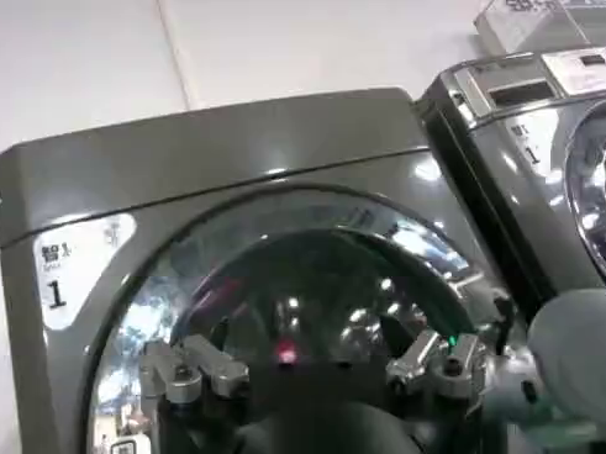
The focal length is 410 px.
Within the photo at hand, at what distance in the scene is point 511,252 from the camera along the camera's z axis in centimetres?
72.0

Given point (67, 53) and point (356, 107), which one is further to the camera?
point (67, 53)

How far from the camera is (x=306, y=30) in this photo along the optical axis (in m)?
1.855

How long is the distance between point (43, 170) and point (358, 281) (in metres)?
0.442

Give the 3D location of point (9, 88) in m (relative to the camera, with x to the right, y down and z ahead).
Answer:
(-1.014, -0.479, 1.368)

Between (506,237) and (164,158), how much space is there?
1.913 ft

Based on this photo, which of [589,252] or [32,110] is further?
[32,110]

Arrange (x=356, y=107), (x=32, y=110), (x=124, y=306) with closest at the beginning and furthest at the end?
(x=124, y=306), (x=356, y=107), (x=32, y=110)

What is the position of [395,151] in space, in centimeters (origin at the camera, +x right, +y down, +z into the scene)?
(15.1, -12.4, 67.3)

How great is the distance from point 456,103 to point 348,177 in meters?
0.309

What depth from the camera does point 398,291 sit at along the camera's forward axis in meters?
0.586

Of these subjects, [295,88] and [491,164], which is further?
[295,88]

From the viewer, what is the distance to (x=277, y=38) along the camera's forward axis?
1.786 metres

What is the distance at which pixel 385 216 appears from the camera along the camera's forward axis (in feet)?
1.943

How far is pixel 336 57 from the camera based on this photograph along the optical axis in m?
1.833

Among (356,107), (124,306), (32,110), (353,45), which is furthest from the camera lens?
(353,45)

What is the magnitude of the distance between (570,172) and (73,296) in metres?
0.831

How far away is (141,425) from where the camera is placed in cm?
41.3

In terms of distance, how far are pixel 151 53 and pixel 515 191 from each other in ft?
4.704

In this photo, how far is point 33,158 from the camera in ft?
1.682

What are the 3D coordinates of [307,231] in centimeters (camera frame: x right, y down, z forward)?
(0.6, 0.6, 54.2)

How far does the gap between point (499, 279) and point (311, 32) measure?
5.137ft

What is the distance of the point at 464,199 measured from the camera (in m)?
0.777
